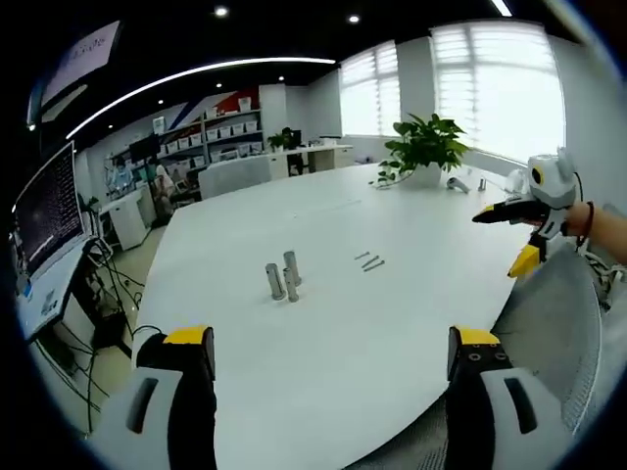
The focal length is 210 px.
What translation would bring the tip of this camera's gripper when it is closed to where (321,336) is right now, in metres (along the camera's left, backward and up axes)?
(0.011, -0.155, -0.079)

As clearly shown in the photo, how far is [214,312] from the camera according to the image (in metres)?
0.31

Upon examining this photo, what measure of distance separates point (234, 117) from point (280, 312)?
5400 mm

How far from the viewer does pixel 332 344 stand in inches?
10.13

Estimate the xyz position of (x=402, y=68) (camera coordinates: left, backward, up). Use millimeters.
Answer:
(-1104, -2129, 2527)

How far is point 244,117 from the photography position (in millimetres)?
4211

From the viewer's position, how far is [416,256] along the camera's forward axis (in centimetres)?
42.3

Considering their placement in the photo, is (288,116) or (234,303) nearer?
(234,303)

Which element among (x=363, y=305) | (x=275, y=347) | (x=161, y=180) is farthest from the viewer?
(x=161, y=180)

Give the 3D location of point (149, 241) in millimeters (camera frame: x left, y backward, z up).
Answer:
(2856, -2413, -37)

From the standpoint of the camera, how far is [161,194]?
2.90m

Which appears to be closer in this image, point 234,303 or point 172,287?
point 234,303

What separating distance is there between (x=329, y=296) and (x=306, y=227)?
0.27 m

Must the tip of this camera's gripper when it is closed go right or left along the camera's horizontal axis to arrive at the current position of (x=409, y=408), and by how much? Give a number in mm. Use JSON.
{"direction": "right", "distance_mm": 89}

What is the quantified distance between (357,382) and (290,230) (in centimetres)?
43.5

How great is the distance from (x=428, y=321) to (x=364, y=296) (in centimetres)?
11.5

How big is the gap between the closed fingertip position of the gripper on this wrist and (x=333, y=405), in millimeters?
145

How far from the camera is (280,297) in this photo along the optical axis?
1.117 ft

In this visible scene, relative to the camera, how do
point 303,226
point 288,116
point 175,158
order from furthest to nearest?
point 288,116, point 175,158, point 303,226

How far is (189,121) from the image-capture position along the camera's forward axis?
12.265 ft

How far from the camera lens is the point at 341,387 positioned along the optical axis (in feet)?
0.66

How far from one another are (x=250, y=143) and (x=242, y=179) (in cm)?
424.4

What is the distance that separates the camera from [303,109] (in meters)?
4.87

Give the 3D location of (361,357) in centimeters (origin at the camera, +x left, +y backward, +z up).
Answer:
(-4.4, -23.5, -15.4)

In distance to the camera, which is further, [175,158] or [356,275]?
[175,158]

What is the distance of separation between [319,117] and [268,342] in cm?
537.4

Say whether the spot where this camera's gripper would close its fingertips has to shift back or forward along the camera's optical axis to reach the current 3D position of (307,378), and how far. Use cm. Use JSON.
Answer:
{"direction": "forward", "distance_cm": 9.7}
